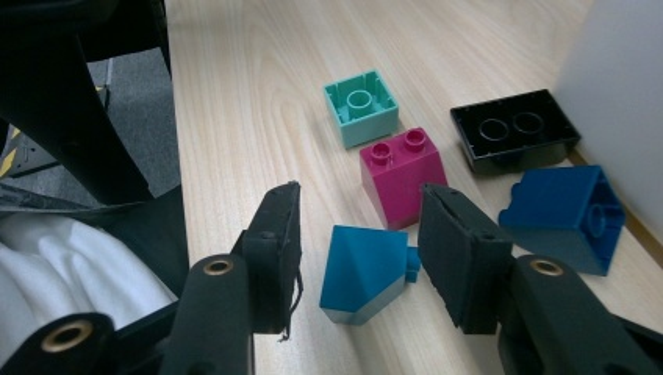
**Question:** How far off is the dark blue block seen at (566, 216) from whoever took this picture? [cm]
**Answer:** Looks like 12.6 cm.

**Question:** Need depth of the magenta block seen at (401, 175) from the camera. [cm]
**Answer:** It's 14.7 cm away.

**Question:** What is the direct line distance between the magenta block seen at (401, 175) and the black block seen at (516, 128)? [cm]
**Answer:** About 6.0 cm apart.

**Question:** The point at (385, 314) is how far from the teal block seen at (361, 107)? [cm]
**Answer:** Just about 10.1 cm.

**Question:** I'd like to know the distance between the dark blue block seen at (566, 216) and the blue wedge block seen at (361, 274). [cm]
**Answer:** Approximately 8.0 cm.

**Question:** How far back from the lens is the blue wedge block seen at (361, 274)? [cm]
**Answer:** Roughly 12.2 cm.

**Question:** In this picture, how far from the camera is the black block seen at (516, 128)? [cm]
**Answer:** Depth: 15.6 cm.

